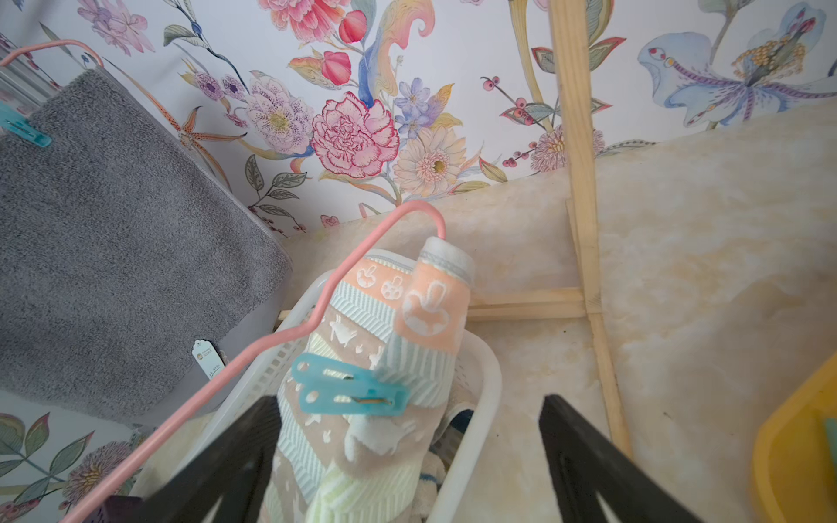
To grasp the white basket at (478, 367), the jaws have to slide right.
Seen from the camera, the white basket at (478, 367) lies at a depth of 22.9 cm.
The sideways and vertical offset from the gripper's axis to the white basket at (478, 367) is 5.3 cm to the right and 9.0 cm down.
